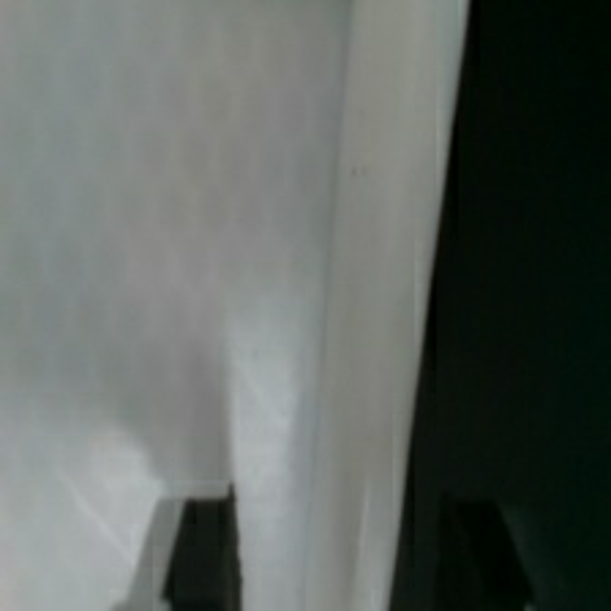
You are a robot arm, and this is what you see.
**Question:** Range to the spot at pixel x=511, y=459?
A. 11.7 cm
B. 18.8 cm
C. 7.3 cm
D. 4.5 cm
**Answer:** A

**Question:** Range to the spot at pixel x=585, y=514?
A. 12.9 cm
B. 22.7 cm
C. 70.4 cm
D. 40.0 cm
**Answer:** A

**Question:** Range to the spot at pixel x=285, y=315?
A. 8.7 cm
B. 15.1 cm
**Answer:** A

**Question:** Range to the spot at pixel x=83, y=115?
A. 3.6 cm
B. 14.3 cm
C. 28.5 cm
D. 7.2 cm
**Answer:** D

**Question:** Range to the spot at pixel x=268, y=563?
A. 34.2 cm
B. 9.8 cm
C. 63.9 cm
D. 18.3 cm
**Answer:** B

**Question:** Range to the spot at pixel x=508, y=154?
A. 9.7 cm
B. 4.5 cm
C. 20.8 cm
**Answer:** A

